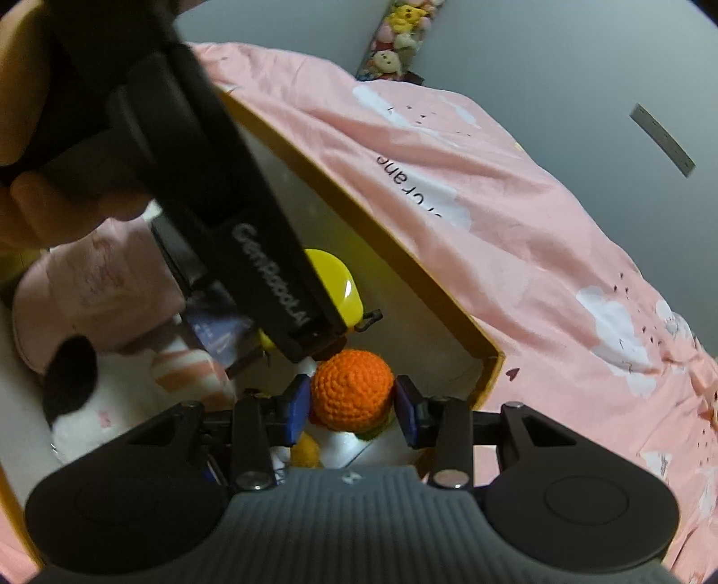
i need the depth for the spot at 113,402
Round it. The spot at 113,402 sits about 16 cm away.
Depth of the spot at 179,439 from the viewer? Round it. I'd say 7 cm.
Along the viewing direction, how far away is the spot at 640,308? Round it. Estimated at 46 cm.
I need to know which is nearer the camera, the spot at 471,27 or the spot at 589,259. Pretty sure it's the spot at 589,259.
Tell me: the spot at 271,135 or the spot at 566,175, which is nearer the camera? The spot at 271,135 is closer.
